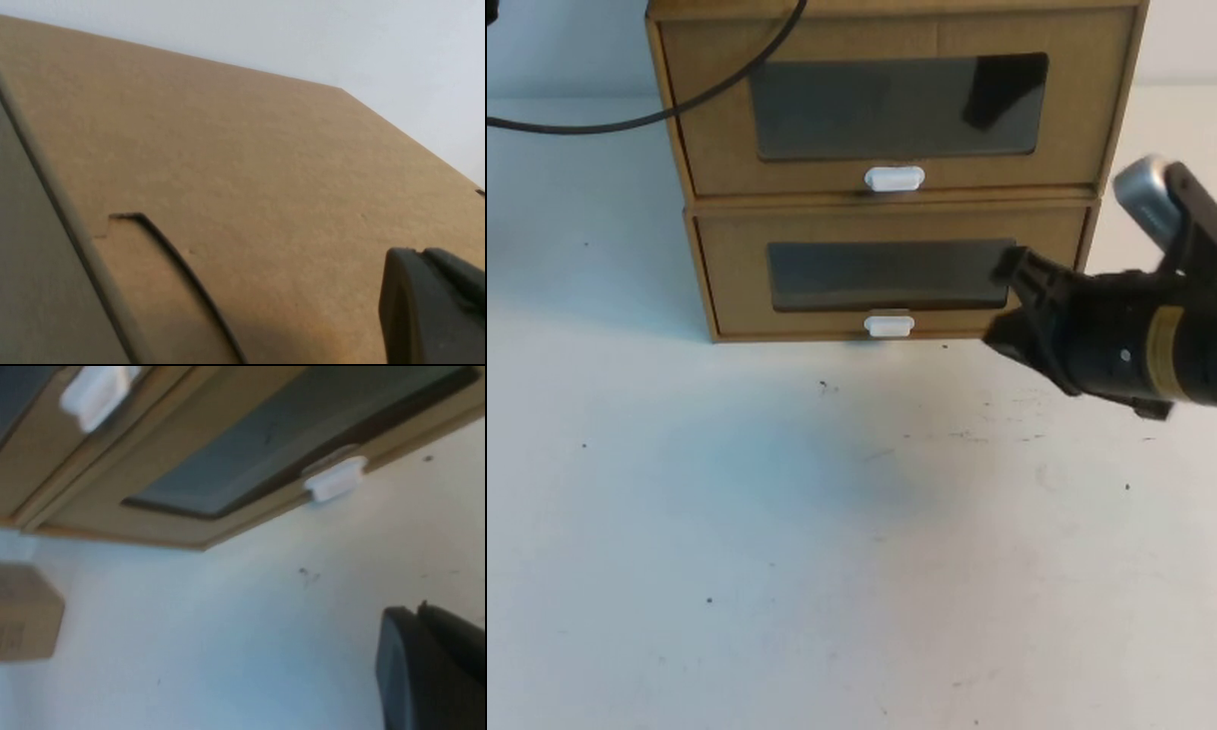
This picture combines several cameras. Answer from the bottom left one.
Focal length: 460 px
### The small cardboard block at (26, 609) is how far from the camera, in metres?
About 0.529 m

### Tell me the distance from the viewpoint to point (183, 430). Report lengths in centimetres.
About 20.0 cm

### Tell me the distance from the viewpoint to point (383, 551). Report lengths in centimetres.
About 27.1 cm

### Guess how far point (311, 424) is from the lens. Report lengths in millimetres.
About 217 mm

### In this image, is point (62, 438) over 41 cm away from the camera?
No

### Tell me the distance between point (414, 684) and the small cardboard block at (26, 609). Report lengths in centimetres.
About 52.5 cm

